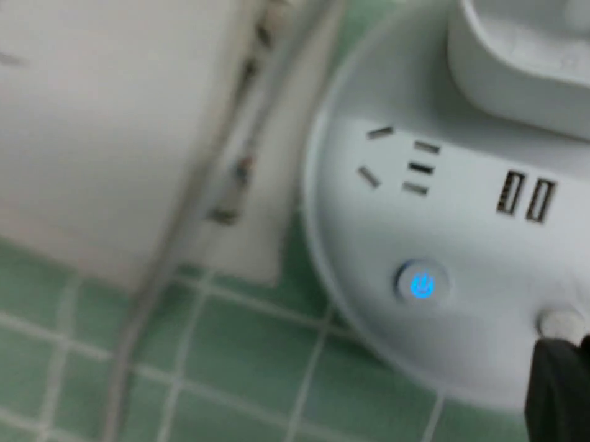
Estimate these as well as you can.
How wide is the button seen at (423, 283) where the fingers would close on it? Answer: 1.6 cm
